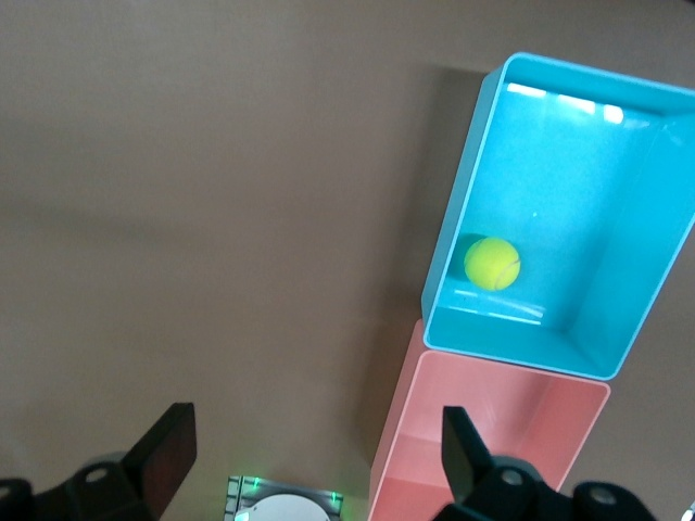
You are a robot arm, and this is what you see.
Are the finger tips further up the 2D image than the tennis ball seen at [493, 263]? No.
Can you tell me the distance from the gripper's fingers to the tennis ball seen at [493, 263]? Around 15.4 inches, I'd say.
